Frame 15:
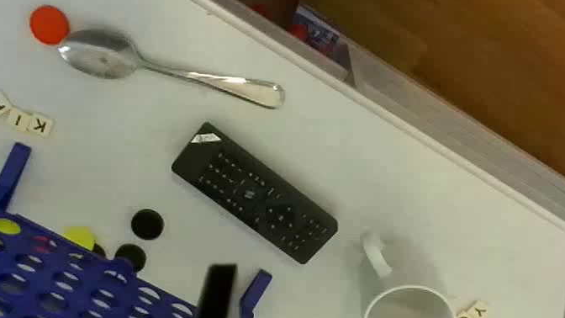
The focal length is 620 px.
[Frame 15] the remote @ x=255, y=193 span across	59 mm.
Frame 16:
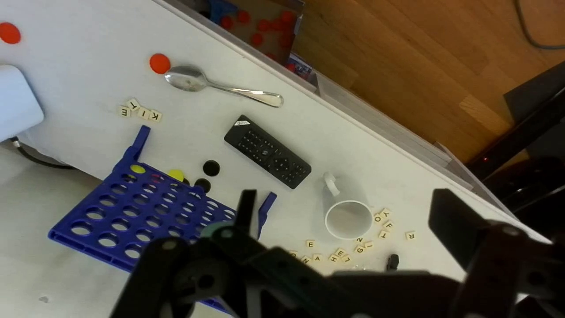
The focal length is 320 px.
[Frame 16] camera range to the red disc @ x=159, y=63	534 mm.
